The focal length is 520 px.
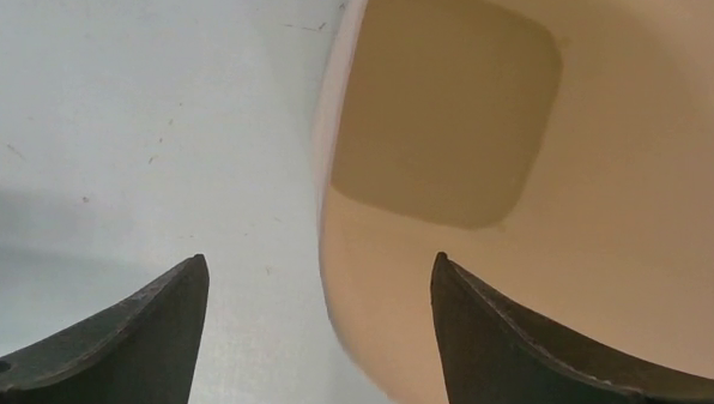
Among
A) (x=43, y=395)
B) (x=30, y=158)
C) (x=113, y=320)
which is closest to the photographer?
(x=43, y=395)

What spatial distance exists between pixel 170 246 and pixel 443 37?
257 mm

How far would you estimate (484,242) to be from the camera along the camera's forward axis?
1.365 ft

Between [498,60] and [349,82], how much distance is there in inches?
4.51

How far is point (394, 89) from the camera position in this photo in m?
0.39

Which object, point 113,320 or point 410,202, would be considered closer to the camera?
point 113,320

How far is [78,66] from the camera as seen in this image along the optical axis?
0.35m

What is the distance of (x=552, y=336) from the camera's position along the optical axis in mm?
91

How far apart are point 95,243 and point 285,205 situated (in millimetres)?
146

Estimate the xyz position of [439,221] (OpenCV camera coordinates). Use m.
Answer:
(0.063, 0.015, 0.410)

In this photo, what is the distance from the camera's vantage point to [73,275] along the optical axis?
376 mm

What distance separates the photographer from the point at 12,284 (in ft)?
1.21

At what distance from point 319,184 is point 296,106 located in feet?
0.20

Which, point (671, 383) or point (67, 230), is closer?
point (671, 383)

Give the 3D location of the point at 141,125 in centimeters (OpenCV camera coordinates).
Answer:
(-15.6, -5.5, 36.4)

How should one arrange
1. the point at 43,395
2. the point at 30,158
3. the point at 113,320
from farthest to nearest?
1. the point at 30,158
2. the point at 113,320
3. the point at 43,395

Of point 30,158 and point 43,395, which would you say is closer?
point 43,395

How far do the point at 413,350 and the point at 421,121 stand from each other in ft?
0.61

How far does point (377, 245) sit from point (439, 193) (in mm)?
62

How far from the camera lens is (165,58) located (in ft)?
1.18

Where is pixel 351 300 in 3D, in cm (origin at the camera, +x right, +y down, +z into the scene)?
(-0.5, 7.8, 41.1)

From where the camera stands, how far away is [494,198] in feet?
1.35

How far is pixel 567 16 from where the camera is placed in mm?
395
